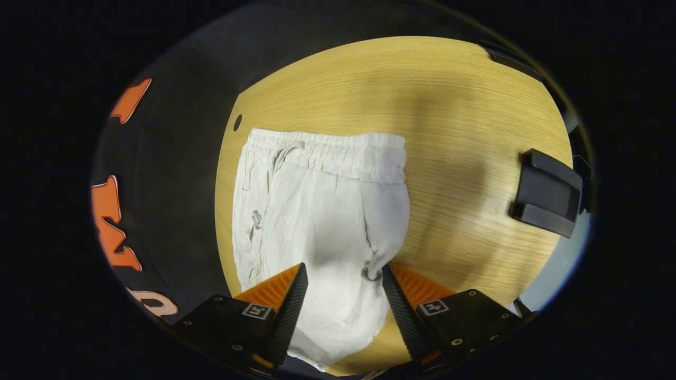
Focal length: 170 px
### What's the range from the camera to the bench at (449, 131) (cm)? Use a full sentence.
Measured from the camera, the bench at (449, 131) is 10.9 cm away.

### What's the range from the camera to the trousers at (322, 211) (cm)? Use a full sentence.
Measured from the camera, the trousers at (322, 211) is 17.0 cm away.

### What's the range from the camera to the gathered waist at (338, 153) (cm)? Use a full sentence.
Measured from the camera, the gathered waist at (338, 153) is 16.5 cm away.

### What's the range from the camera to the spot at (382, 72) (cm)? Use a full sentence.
Measured from the camera, the spot at (382, 72) is 14.1 cm away.

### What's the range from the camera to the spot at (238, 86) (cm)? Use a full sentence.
Measured from the camera, the spot at (238, 86) is 42.1 cm away.

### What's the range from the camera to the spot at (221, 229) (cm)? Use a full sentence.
Measured from the camera, the spot at (221, 229) is 46.3 cm away.

